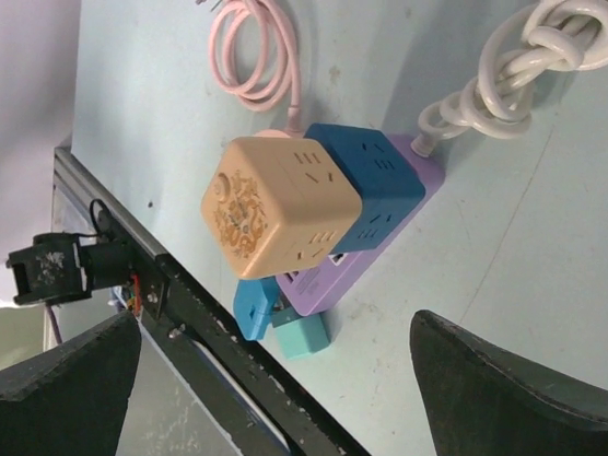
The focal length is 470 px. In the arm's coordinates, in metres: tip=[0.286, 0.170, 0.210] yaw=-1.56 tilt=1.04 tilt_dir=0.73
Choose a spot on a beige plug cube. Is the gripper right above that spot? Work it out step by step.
Beige plug cube: at (282, 201)
Spot straight below the gripper: (526, 250)
Offset right in the picture ≈ -0.051 m
Offset up in the picture ≈ 0.034 m
Picture right, in the arm's axes = (cos(yaw), sin(yaw)) = (cos(-1.56), sin(-1.56)) = (0.011, -1.000)
Picture up, in the arm's axes = (-sin(yaw), cos(yaw)) = (1.000, 0.011)
Move = offset right · picture right + offset up · picture up = -0.051 · (0.011, -1.000) + 0.034 · (1.000, 0.011) = (0.033, 0.051) m
New position = tip + move = (0.286, 0.170) + (0.033, 0.051) = (0.319, 0.221) m
Distance to move = √(0.033² + 0.051²) = 0.061 m
Lined up (within 0.02 m)? 0.061 ≥ 0.02, so no
